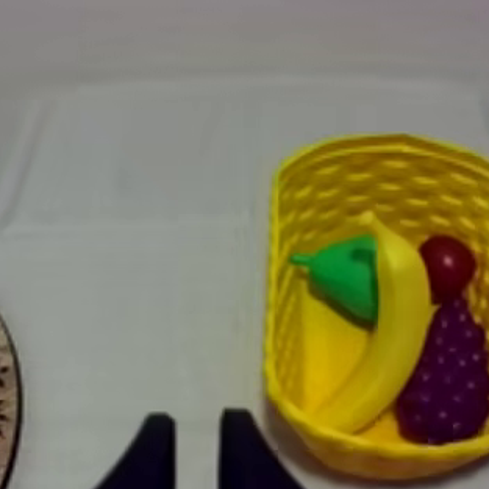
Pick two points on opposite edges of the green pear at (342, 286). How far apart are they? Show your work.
Real size ≈ 5.5 cm
Edges: (331, 244), (352, 320)
Apparent size = √((352 - 331)² + (320 - 244)²) = 79 px
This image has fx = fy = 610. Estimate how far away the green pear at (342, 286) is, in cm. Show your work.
Depth = focal length · real size / apparent size = 610 · 5.5 / 79 = 42.5 cm
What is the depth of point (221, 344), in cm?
43.4
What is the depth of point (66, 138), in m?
0.561
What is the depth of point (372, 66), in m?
0.576
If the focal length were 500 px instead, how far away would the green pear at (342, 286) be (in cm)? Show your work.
Depth = focal length · real size / apparent size = 500 · 5.5 / 79 = 34.8 cm
